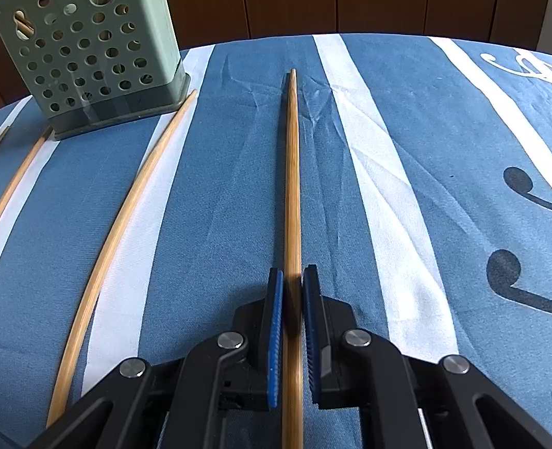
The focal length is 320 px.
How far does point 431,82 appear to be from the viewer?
0.710ft

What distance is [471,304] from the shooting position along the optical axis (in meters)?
0.114

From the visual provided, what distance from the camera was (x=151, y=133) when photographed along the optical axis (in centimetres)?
20.8

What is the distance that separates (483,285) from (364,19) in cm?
136.2

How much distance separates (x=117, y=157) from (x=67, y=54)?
8.9 cm

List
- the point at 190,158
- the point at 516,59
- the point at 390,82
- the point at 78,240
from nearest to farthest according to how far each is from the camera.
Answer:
the point at 78,240
the point at 190,158
the point at 390,82
the point at 516,59

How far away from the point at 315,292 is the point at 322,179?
0.250 ft

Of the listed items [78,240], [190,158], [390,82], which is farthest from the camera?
[390,82]

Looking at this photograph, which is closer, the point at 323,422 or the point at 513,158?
the point at 323,422

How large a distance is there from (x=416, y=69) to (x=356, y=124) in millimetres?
106

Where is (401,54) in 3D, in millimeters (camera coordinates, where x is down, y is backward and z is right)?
(-156, -247, 116)

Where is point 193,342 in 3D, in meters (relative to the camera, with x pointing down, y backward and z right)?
(0.048, -0.120, -0.034)

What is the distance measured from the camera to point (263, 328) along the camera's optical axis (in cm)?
8.9

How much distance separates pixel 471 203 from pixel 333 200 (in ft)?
0.244

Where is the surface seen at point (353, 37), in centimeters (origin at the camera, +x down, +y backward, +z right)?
(-18.7, -27.4, 7.7)

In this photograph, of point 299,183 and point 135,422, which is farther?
point 299,183

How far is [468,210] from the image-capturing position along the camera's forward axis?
142 millimetres

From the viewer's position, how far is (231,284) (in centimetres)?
13.5

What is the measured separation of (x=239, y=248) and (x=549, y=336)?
15.1 cm

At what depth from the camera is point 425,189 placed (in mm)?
153

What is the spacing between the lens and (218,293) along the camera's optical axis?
133 mm

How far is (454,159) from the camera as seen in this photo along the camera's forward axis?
164 millimetres

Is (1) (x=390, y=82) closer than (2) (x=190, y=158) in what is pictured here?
No
